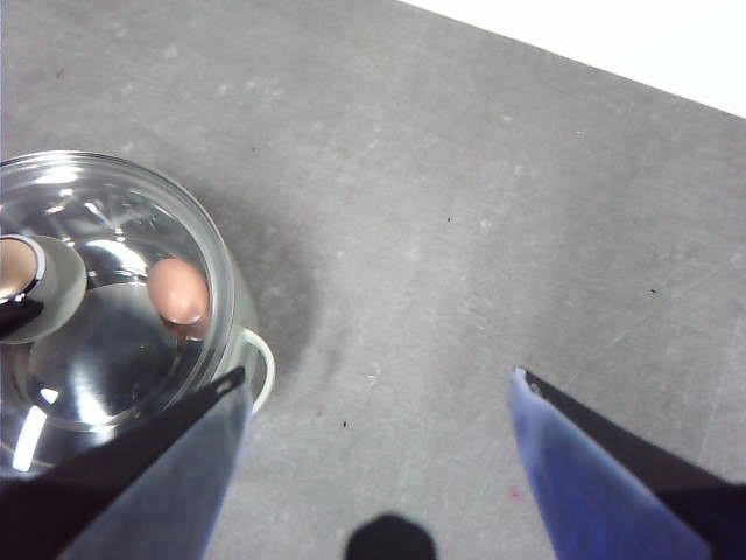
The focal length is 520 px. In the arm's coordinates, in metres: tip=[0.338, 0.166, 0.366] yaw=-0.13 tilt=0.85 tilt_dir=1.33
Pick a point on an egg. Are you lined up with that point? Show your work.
Egg: at (177, 286)
Spot straight below the gripper: (323, 497)
Offset right in the image ≈ -0.127 m
Offset up in the image ≈ 0.144 m
Image right, in the arm's axes = (cos(yaw), sin(yaw)) = (cos(-0.13), sin(-0.13)) = (0.992, -0.130)
Image up, in the arm's axes = (-sin(yaw), cos(yaw)) = (0.130, 0.992)
Move = offset right × image right + offset up × image up = -0.127 × (0.992, -0.130) + 0.144 × (0.130, 0.992) = (-0.107, 0.159) m
Goal = tip + move = (0.338, 0.166) + (-0.107, 0.159) = (0.231, 0.325) m
Length of the move = √((-0.107)² + 0.159²) = 0.192 m
Lined up (within 0.02 m)? 0.192 ≥ 0.02, so no
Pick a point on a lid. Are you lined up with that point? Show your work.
Lid: at (118, 277)
Spot straight below the gripper: (323, 497)
Offset right in the image ≈ -0.191 m
Offset up in the image ≈ 0.173 m
Image right, in the arm's axes = (cos(yaw), sin(yaw)) = (cos(-0.13), sin(-0.13)) = (0.992, -0.130)
Image up, in the arm's axes = (-sin(yaw), cos(yaw)) = (0.130, 0.992)
Move = offset right × image right + offset up × image up = -0.191 × (0.992, -0.130) + 0.173 × (0.130, 0.992) = (-0.167, 0.196) m
Goal = tip + move = (0.338, 0.166) + (-0.167, 0.196) = (0.171, 0.362) m
Length of the move = √((-0.167)² + 0.196²) = 0.257 m
Lined up (within 0.02 m)? 0.257 ≥ 0.02, so no
